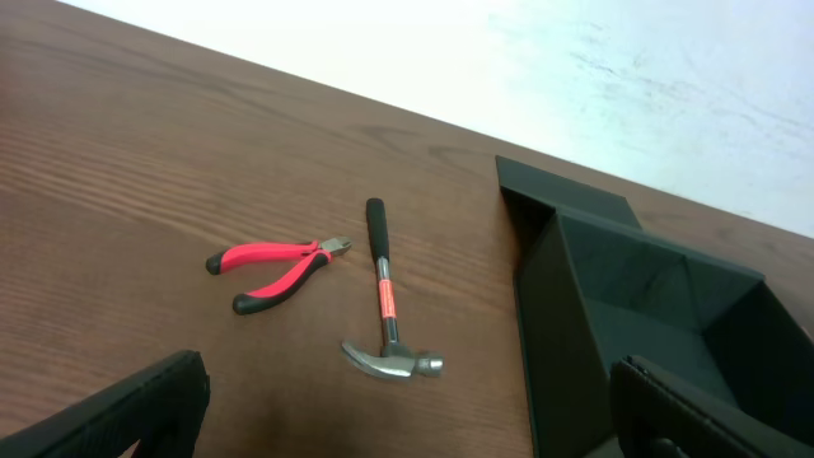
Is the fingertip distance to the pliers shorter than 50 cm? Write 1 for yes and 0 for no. 1
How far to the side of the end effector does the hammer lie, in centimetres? Left 0.6 cm.
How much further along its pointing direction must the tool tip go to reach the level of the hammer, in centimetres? Around 13.1 cm.
